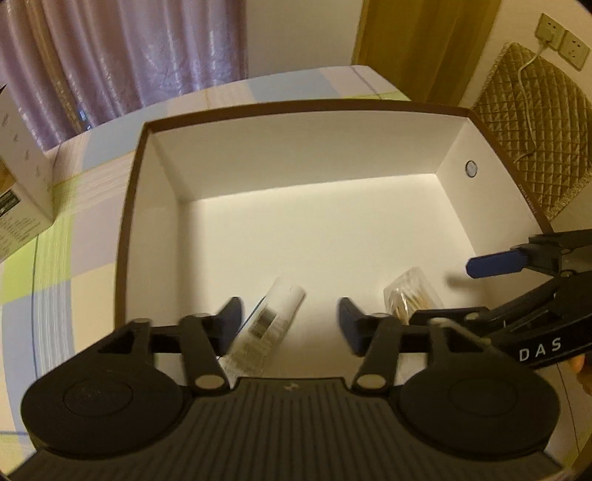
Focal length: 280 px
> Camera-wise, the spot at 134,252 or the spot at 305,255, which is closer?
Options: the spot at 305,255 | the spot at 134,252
the spot at 134,252
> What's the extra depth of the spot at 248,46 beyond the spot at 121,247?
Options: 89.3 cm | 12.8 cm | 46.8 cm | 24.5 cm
89.3 cm
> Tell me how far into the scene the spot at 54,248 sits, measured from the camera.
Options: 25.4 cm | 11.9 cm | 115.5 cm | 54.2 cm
25.4 cm
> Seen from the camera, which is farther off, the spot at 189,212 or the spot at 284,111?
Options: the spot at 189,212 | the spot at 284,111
the spot at 189,212
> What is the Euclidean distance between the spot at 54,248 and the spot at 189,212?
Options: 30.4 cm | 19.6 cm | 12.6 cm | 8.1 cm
19.6 cm
